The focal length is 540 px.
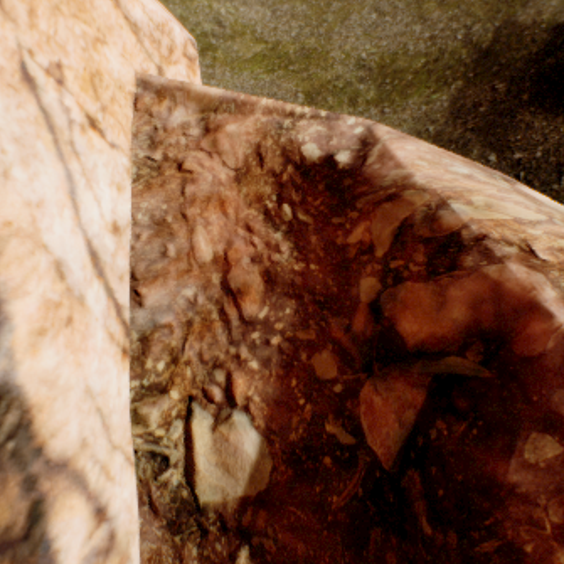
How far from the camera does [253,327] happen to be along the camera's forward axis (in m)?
5.27

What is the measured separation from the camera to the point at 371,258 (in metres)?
4.88

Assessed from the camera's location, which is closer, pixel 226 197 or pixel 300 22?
pixel 226 197

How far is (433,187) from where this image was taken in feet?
14.9

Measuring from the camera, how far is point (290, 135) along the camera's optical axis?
6.01 metres

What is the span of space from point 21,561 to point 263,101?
4959mm

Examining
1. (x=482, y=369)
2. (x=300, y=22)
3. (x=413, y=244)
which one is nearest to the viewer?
(x=482, y=369)

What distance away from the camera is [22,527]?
4.05 meters

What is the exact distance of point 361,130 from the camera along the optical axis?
5.78 meters

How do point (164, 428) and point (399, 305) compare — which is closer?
point (399, 305)

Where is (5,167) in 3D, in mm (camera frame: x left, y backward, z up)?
(2303, -4364, 969)

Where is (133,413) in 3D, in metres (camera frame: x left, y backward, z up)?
(1.42, -5.29, -1.22)

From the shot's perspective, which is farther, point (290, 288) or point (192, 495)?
point (290, 288)

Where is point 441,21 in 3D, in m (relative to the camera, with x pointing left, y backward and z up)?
(-2.55, -8.22, 4.19)

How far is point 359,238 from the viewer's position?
5.09 m

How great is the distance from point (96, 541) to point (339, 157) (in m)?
4.17

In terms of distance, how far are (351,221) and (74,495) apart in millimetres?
3349

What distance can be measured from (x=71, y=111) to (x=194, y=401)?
320 cm

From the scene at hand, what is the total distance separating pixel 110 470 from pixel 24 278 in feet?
5.96

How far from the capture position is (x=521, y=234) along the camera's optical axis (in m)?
4.05

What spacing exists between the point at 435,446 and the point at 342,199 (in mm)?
2574

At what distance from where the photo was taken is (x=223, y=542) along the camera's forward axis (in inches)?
183

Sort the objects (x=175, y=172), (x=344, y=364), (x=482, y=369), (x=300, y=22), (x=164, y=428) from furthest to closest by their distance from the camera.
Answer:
(x=300, y=22), (x=175, y=172), (x=164, y=428), (x=344, y=364), (x=482, y=369)
